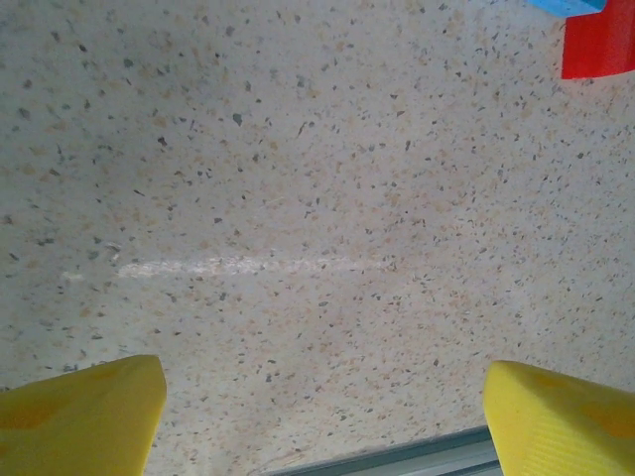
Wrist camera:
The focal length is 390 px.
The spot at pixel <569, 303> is zero inches above the counter.
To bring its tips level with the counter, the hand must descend three inches.
